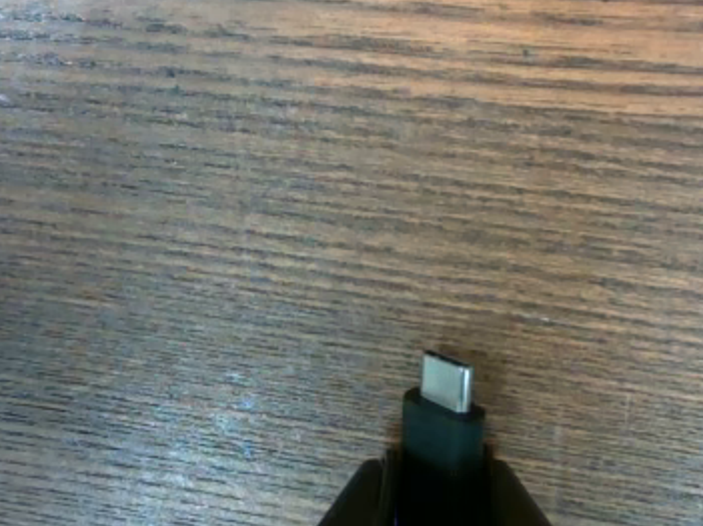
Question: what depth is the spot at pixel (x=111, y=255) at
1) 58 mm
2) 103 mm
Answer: 2)

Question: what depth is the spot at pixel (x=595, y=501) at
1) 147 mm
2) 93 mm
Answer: 2)

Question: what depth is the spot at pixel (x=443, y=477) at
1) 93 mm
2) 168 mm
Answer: 1)

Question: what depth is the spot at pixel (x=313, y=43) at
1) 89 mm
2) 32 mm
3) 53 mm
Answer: 1)

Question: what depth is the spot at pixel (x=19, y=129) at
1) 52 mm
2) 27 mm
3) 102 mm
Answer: 3)

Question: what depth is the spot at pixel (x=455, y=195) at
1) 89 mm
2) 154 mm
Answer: 1)

